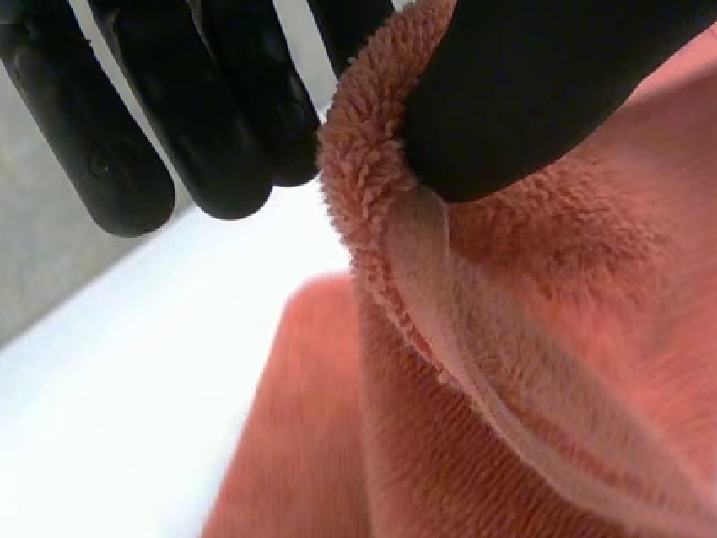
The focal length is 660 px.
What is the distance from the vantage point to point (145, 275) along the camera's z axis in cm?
58.4

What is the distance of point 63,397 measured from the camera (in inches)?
18.14

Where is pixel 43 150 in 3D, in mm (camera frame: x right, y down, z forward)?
(-298, -111, 598)

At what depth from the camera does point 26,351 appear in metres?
0.567

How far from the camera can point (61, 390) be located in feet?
1.542

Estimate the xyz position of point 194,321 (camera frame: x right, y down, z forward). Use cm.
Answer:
(-11.8, 3.7, 47.1)

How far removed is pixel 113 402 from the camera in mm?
424

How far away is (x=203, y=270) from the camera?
53.8 centimetres

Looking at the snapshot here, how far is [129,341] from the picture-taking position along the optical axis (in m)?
0.491

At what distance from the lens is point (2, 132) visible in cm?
57.4

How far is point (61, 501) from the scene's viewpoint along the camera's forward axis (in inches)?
13.97
